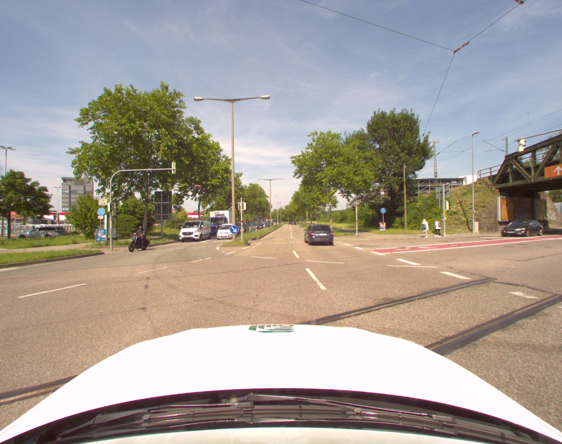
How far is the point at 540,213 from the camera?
38204mm

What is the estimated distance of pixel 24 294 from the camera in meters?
6.15

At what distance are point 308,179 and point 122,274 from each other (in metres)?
29.3

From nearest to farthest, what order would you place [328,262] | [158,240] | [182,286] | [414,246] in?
[182,286], [328,262], [414,246], [158,240]

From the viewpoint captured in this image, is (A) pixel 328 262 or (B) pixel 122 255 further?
(B) pixel 122 255

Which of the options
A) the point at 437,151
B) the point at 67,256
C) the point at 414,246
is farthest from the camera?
the point at 437,151

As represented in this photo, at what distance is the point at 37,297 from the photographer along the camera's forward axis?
595 centimetres

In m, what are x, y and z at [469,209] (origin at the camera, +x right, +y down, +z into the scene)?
(21.15, -1.39, 32.53)

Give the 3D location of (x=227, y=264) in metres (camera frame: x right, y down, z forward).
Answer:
(-2.08, 1.60, 10.61)

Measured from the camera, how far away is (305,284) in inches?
274

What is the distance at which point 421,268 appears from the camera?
360 inches

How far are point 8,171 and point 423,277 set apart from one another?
126 ft

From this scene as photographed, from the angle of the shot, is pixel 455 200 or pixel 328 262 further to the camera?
pixel 455 200

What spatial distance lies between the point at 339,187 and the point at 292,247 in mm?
16362

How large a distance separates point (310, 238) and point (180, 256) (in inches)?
345

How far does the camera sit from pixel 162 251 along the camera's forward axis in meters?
16.6

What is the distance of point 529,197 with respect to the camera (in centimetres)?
4086

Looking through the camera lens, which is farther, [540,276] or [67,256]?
[67,256]

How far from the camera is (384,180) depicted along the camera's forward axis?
3904 centimetres

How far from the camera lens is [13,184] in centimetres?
2586

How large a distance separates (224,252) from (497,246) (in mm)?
15350

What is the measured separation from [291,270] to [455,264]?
18.7 ft

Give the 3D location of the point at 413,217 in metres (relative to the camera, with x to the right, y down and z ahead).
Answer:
(16.27, -0.58, 35.28)
